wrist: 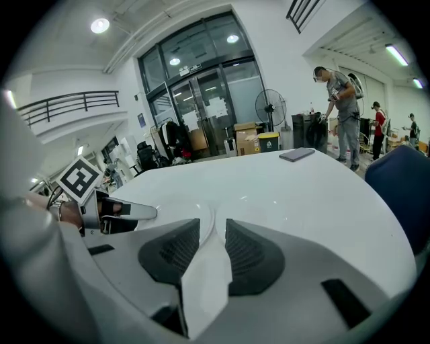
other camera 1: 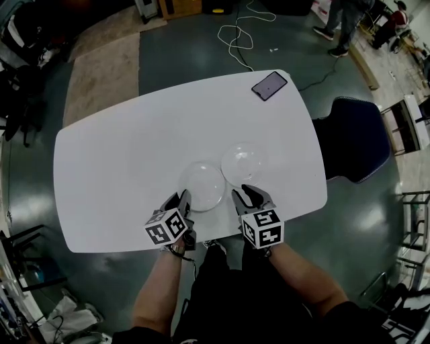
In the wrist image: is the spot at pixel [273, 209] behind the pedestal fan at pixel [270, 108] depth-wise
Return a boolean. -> False
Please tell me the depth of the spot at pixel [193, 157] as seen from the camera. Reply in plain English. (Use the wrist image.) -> About 3.49 m.
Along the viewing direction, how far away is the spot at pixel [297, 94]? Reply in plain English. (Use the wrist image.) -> Depth: 1.64 m.
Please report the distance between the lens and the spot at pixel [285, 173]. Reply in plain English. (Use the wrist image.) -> I'd estimate 0.28 m.
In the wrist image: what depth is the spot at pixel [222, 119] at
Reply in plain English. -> Roughly 2.71 m from the viewpoint.
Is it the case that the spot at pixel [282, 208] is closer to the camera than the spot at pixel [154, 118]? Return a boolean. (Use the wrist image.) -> True
